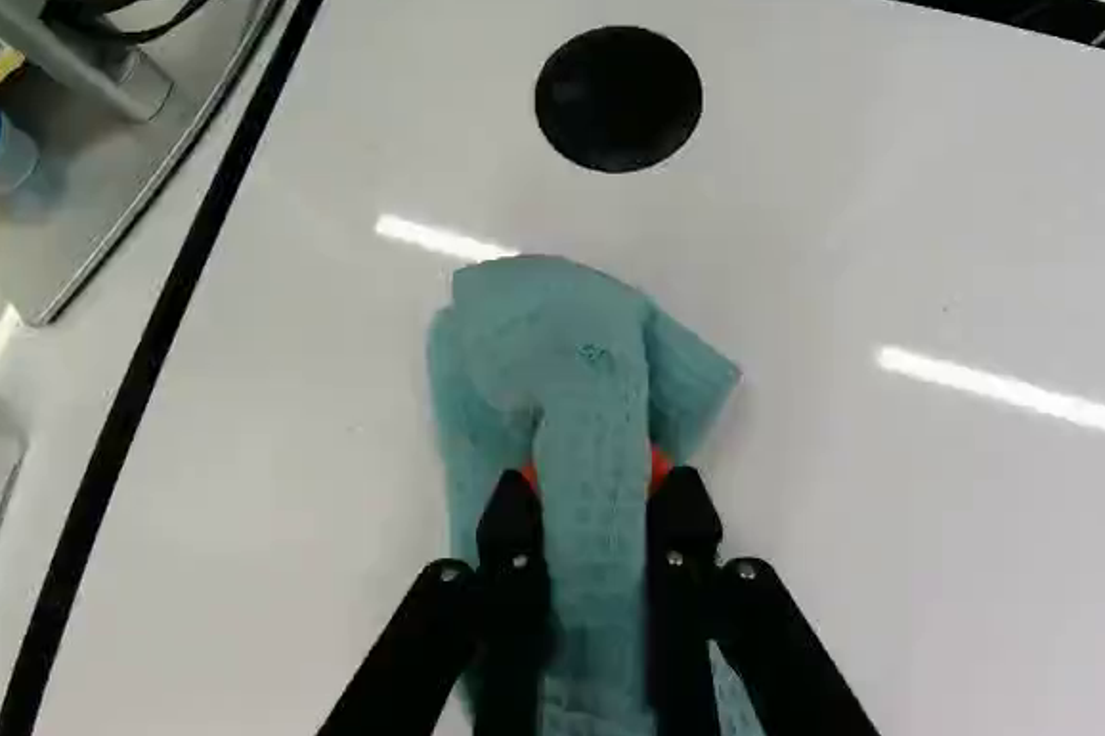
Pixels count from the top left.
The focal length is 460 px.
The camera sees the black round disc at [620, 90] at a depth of 24.2 centimetres.
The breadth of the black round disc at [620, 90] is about 8.8 centimetres.
